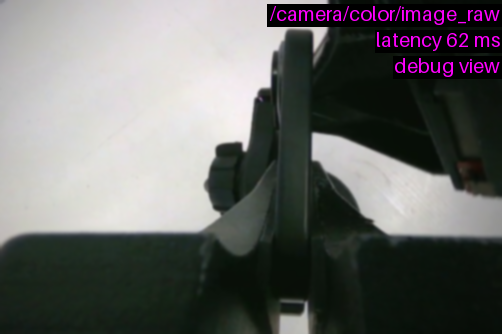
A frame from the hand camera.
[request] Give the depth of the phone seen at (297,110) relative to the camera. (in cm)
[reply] 9.5
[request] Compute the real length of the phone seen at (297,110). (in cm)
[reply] 6.7
